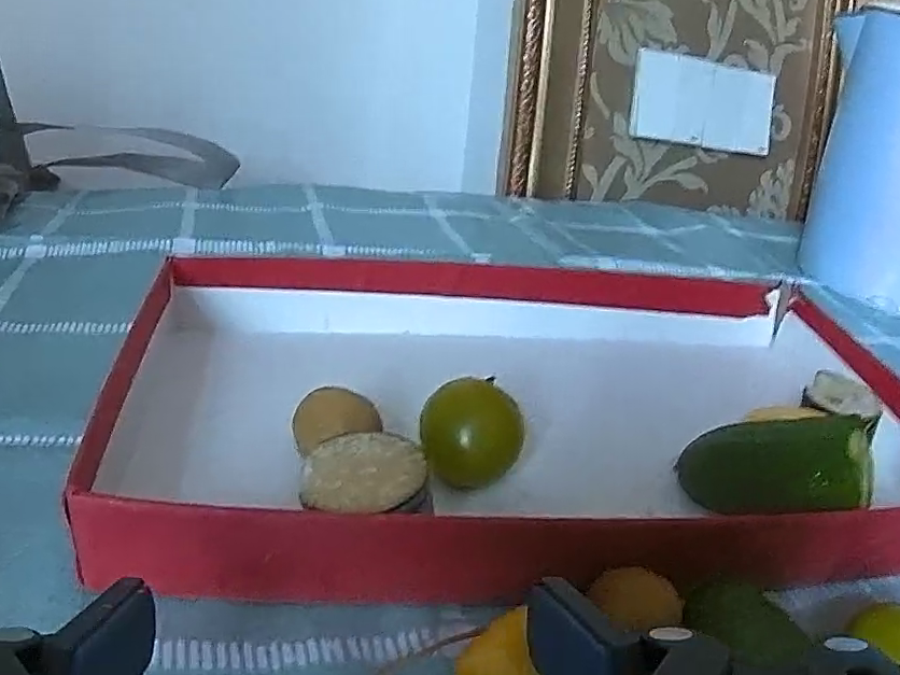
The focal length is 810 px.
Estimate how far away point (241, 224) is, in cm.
53.0
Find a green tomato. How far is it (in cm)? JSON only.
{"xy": [473, 427], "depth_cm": 25.4}
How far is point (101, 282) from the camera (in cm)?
42.6
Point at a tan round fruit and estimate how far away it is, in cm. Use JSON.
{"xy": [336, 404], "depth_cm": 26.2}
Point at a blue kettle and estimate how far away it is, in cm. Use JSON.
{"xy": [898, 219], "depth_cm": 48.4}
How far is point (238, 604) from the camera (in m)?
0.215
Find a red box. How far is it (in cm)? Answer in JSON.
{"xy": [568, 355], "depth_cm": 36.3}
